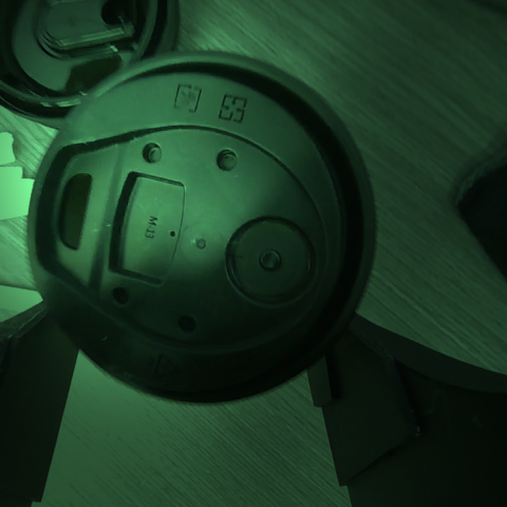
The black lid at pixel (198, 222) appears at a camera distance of 0.092 m.
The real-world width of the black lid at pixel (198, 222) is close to 0.081 m.
